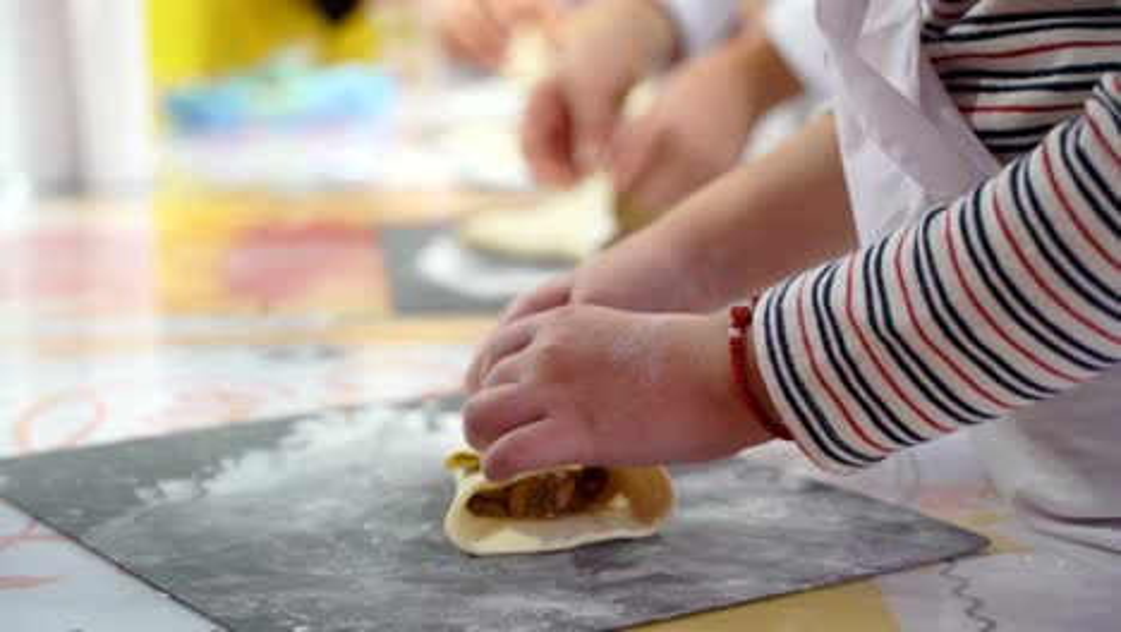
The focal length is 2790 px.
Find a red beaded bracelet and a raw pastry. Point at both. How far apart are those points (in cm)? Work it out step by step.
Red beaded bracelet: at (741, 369), depth ≈ 101.2 cm
Raw pastry: at (554, 506), depth ≈ 106.8 cm
Offset in the image plane ≈ 8.6 cm
Depth offset = 106.8 − 101.2 = 5.6 cm
Total distance = √(offset in the image plane² + depth offset²) = √(8.6² + 5.6²) = 10.3 cm
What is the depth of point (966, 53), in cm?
110.3
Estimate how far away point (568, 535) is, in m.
1.048
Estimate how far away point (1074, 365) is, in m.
0.965
